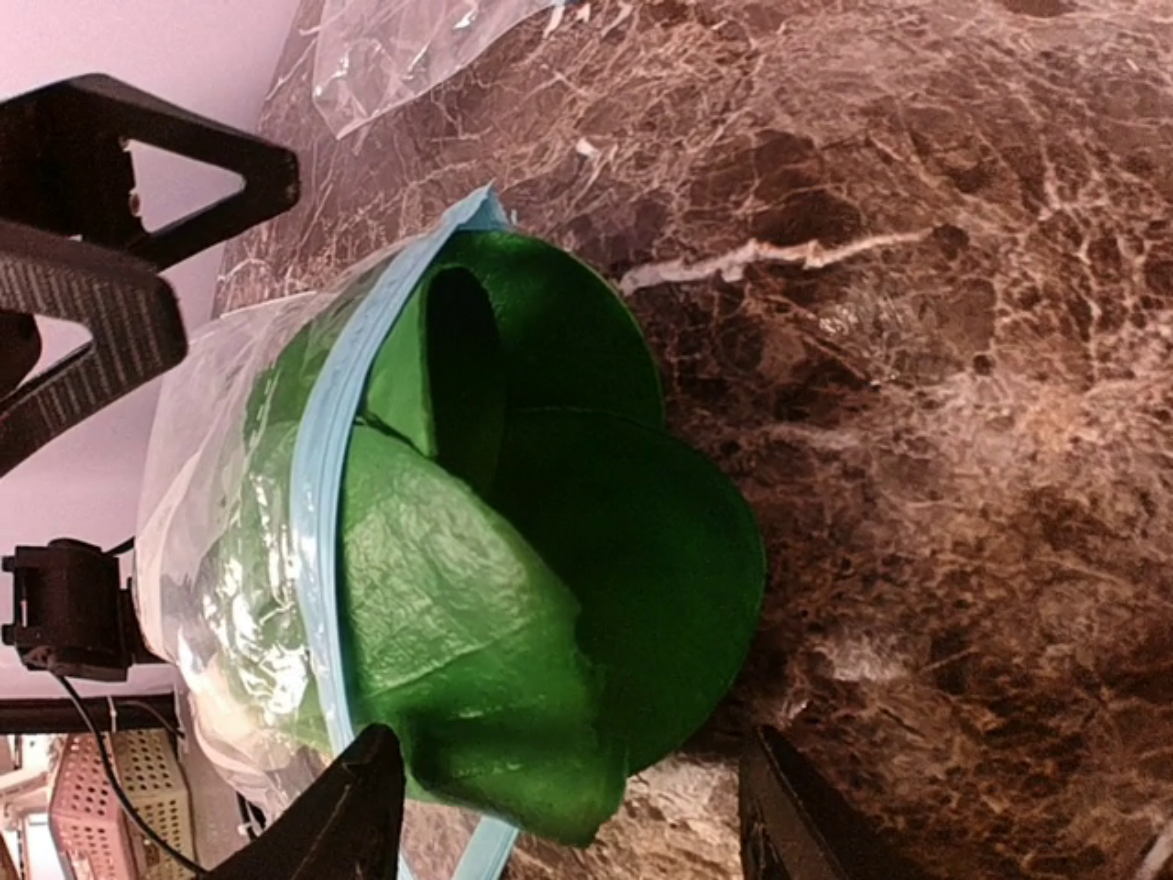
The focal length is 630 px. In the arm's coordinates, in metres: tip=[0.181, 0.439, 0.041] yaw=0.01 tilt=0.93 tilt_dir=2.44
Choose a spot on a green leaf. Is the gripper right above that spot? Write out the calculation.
Green leaf: pixel (646, 530)
Going straight down, the gripper lands at: (572, 759)
Gap right in the image ≈ 0.008 m
Gap up in the image ≈ 0.038 m
Image right, in the arm's axes = (cos(yaw), sin(yaw)) = (cos(0.01), sin(0.01)) = (1.000, 0.010)
Image up, in the arm's axes = (-sin(yaw), cos(yaw)) = (-0.010, 1.000)
Move = gap right × image right + gap up × image up = 0.008 × (1.000, 0.010) + 0.038 × (-0.010, 1.000) = (0.008, 0.038) m
Goal = tip + move = (0.181, 0.439) + (0.008, 0.038) = (0.189, 0.477) m
Distance to move = √(0.008² + 0.038²) = 0.039 m
Lined up (within 0.02 m)? 0.039 ≥ 0.02, so no
